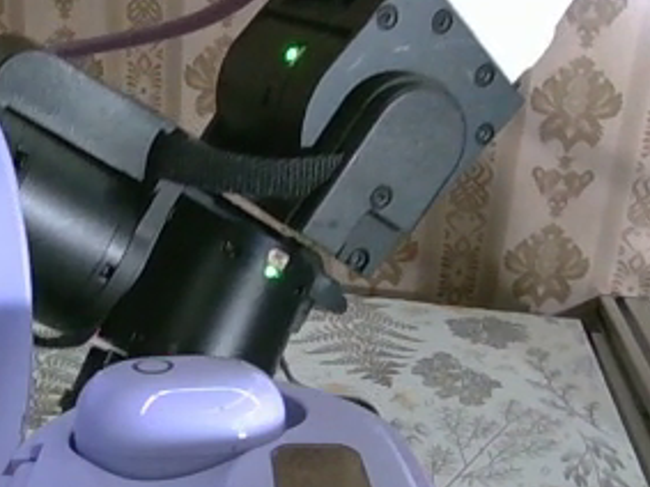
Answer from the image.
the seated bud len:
2.1cm.
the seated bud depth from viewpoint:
8.3cm.
